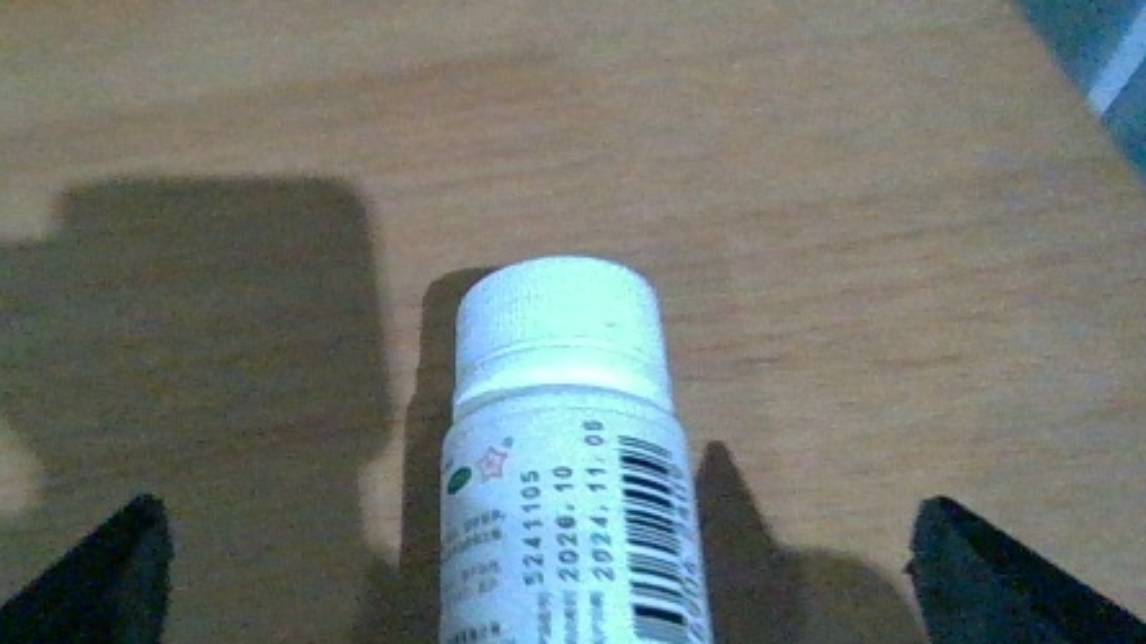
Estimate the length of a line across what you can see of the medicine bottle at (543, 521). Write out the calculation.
Real size ≈ 2.9 cm
Edge pixels: (441, 521), (696, 521)
Apparent size = 696 - 441 = 255 px
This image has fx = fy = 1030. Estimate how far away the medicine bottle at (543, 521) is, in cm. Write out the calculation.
Distance from the camera = focal length * real size / apparent size = 1030 * 2.9 / 255 = 11.7 cm
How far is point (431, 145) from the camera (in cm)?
17.6
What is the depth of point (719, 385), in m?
0.149
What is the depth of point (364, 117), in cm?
18.0
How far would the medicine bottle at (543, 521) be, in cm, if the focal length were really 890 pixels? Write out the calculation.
Distance from the camera = focal length * real size / apparent size = 890 * 2.9 / 255 = 10.1 cm
